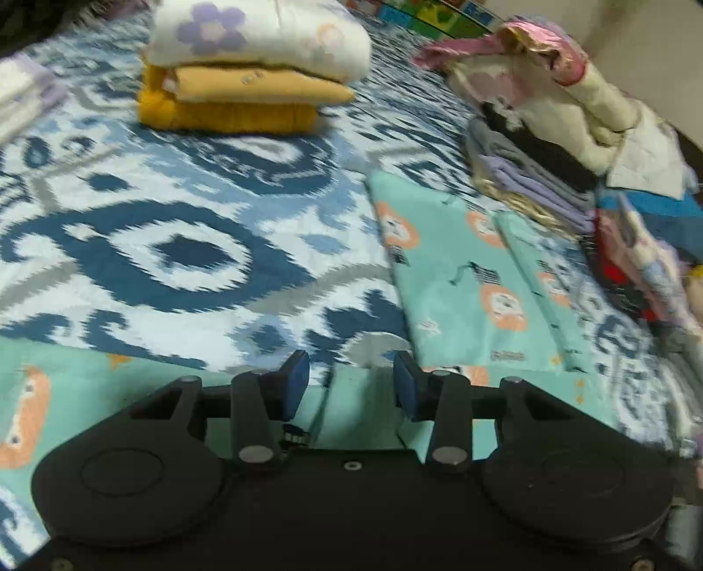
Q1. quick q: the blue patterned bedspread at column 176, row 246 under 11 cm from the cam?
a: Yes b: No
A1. b

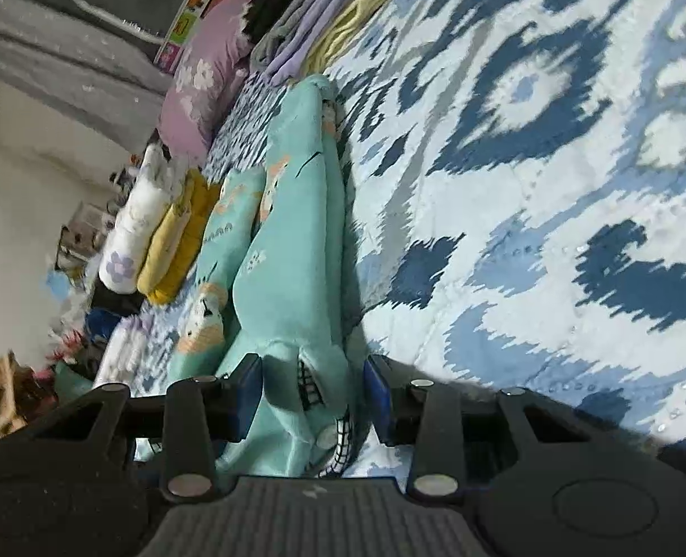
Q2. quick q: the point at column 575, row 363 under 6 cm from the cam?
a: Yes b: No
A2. b

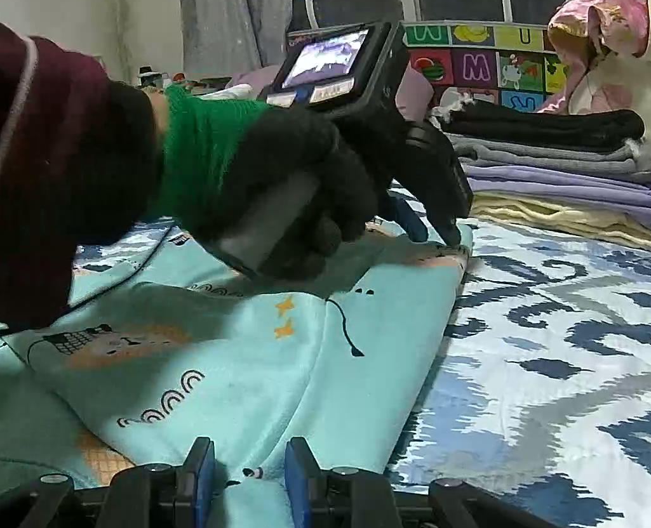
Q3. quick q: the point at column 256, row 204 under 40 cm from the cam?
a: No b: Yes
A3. b

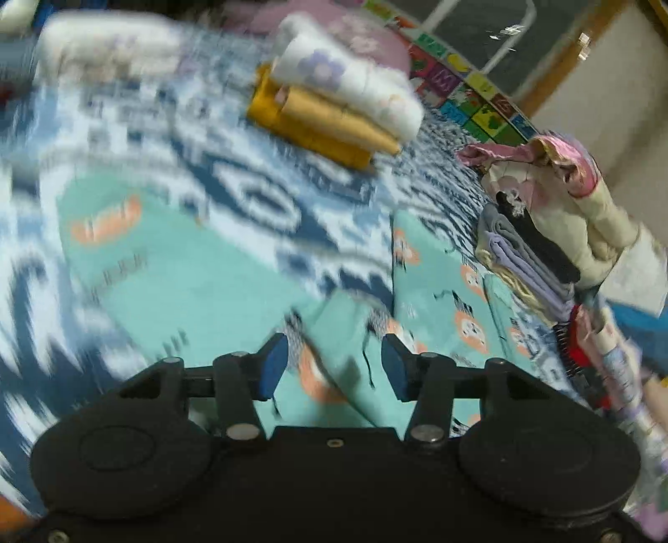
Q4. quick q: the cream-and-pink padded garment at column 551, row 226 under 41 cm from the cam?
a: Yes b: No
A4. b

